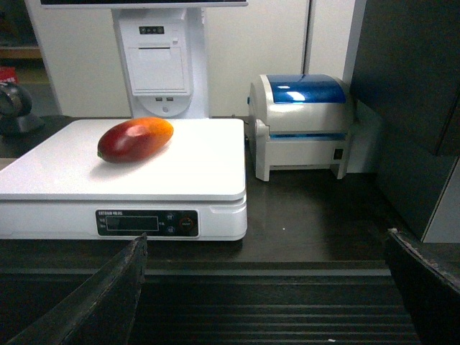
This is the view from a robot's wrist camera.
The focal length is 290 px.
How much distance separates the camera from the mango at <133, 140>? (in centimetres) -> 40.1 cm
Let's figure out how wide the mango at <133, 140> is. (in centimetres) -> 6.0 cm
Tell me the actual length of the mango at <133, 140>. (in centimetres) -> 10.8 cm
